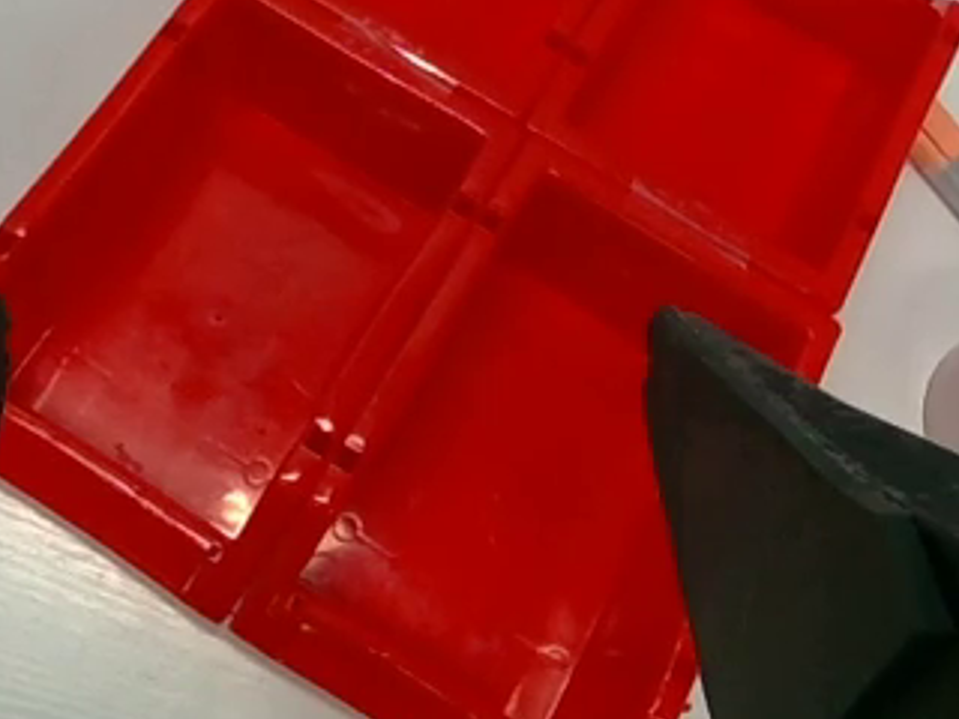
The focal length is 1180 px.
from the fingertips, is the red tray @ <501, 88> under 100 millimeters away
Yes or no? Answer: no
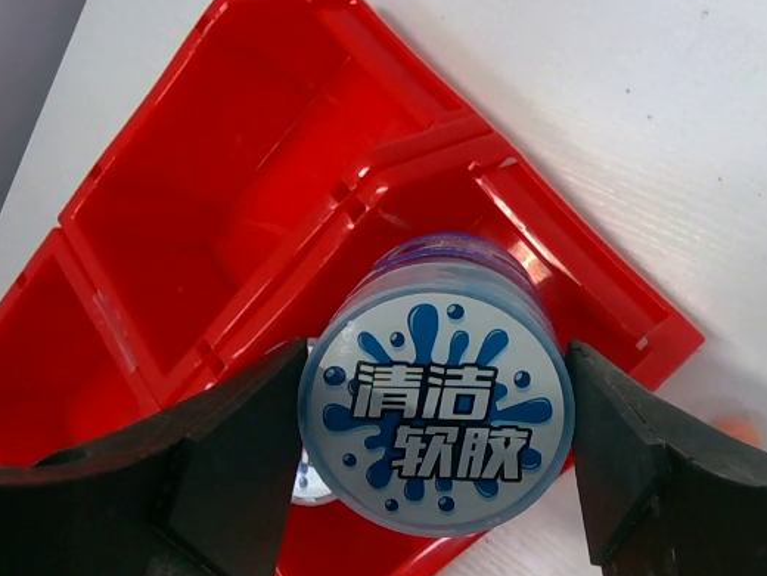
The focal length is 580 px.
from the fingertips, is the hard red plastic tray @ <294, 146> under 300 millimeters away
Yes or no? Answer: yes
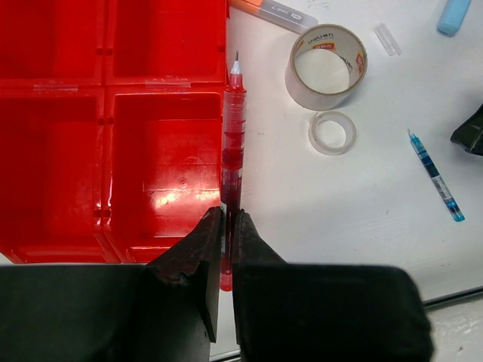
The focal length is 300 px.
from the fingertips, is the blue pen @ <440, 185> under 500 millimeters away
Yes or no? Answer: yes
